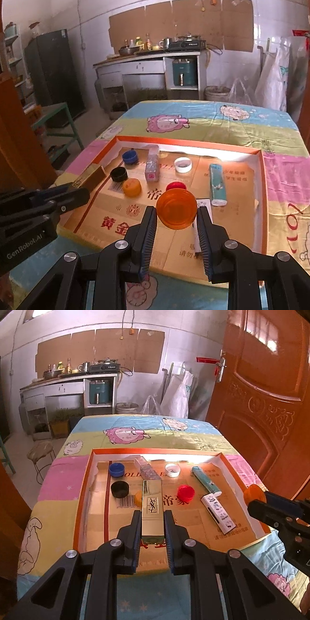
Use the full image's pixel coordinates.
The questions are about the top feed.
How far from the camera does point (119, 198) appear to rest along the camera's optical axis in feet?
0.88

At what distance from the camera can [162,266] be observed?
177mm

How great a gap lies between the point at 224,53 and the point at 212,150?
180.7cm

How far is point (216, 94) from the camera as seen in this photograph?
1586 mm

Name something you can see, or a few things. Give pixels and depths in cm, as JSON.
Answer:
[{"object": "small orange cap", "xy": [132, 187], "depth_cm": 26.5}]

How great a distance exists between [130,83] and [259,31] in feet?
5.15

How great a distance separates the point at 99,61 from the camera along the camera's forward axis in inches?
88.44

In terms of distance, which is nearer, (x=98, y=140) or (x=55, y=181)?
(x=55, y=181)

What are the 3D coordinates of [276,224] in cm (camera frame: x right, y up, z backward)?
(16.5, -9.5, -18.2)

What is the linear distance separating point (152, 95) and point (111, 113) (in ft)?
1.93

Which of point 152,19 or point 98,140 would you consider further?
point 152,19

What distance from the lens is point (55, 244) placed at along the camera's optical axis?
218 millimetres

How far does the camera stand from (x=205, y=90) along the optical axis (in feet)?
5.59

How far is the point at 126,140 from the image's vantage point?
14.73 inches

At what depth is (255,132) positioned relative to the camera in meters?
0.37

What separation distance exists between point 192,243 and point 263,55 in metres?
2.02

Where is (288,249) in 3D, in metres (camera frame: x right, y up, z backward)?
(0.167, -0.121, -0.148)

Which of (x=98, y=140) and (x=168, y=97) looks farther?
(x=168, y=97)
